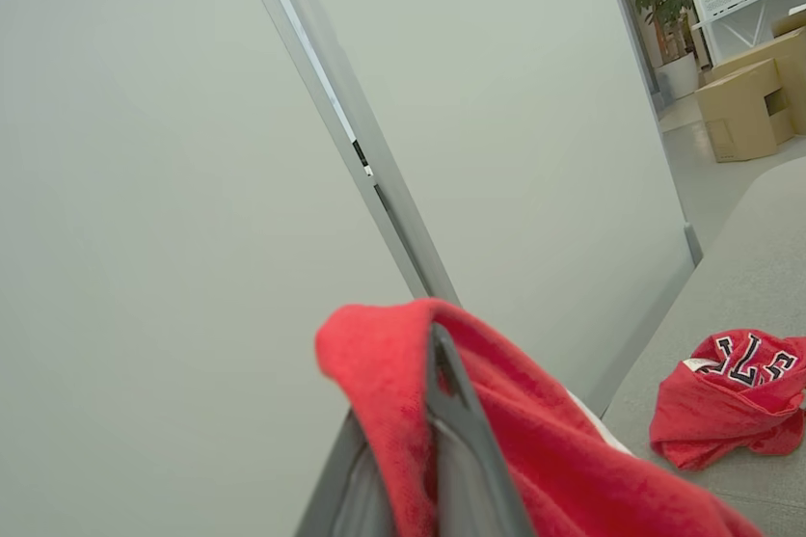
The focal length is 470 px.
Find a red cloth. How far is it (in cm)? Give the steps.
Pixel: (732, 392)
Edge pixels: (743, 330), (765, 453)
Span in the image = √((765 − 743)² + (453 − 330)²) = 125 px
Physical span ≈ 12.3 cm
Depth = focal length × physical span ÷ span in the image = 470 × 12.3 ÷ 125 = 46.2 cm
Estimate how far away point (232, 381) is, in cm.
55.7
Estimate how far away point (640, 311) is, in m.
1.17
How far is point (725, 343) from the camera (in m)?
0.48
